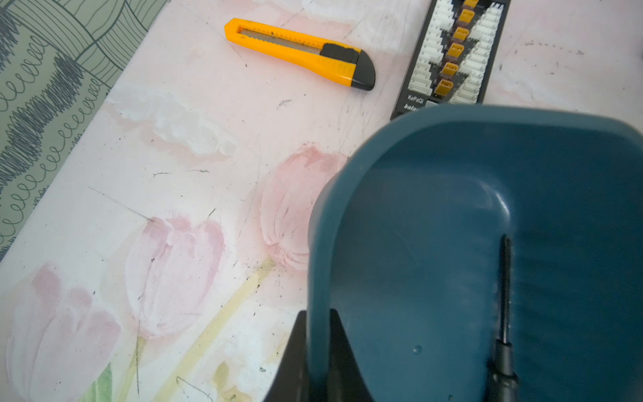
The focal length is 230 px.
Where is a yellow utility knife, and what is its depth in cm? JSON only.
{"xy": [342, 63], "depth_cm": 20.7}
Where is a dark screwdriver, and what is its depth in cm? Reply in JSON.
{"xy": [503, 379], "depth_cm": 14.9}
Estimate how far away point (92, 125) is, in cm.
23.4
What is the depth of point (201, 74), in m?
0.235
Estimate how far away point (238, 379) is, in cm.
18.0
